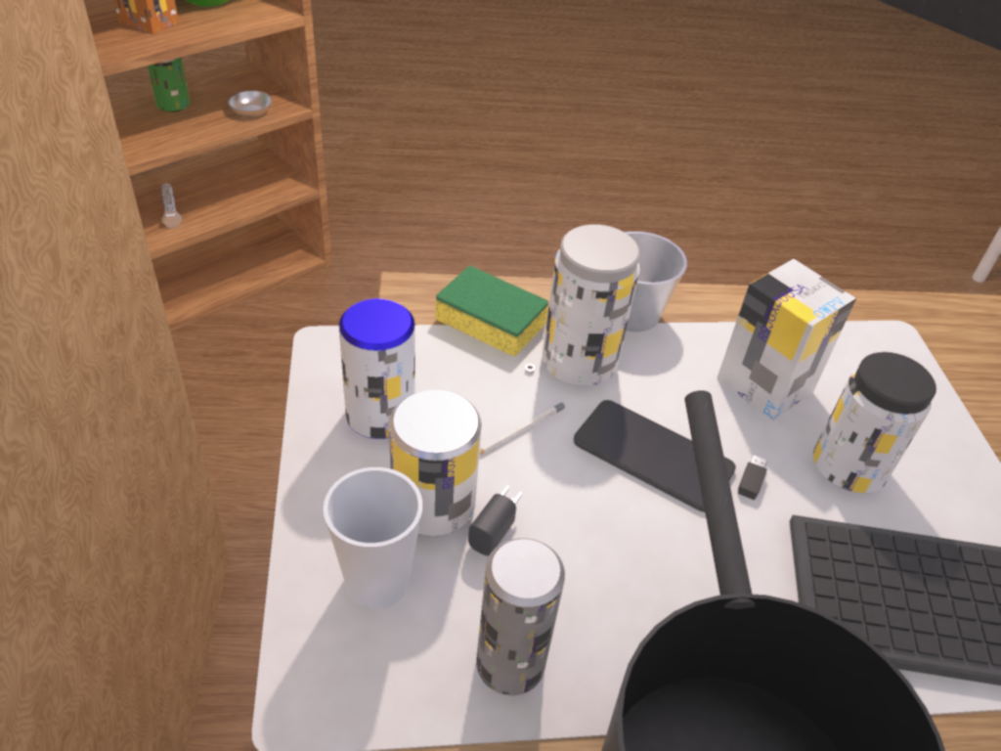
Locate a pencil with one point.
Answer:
[522, 428]

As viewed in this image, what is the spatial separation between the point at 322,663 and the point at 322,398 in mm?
277

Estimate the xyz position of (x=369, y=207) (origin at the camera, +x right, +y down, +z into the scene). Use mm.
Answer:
(-317, -407, 2135)

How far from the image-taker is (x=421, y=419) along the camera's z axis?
2.292 ft

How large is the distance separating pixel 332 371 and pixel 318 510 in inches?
6.79

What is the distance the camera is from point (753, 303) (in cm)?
83.3

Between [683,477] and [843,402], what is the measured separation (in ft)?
0.508

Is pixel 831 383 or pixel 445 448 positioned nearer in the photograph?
pixel 445 448

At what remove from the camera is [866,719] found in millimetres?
604

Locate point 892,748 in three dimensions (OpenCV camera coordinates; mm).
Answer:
(260, 247, 582)

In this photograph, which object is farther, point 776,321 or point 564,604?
point 776,321

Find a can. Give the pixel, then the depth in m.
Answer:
(518, 614), 0.572 m

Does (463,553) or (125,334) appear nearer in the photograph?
(463,553)

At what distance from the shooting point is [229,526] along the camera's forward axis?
1.461m

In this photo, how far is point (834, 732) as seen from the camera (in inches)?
25.18

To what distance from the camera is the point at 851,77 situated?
9.291ft

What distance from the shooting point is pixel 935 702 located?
67.7cm

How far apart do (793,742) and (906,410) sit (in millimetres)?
287

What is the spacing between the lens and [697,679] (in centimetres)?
67.3
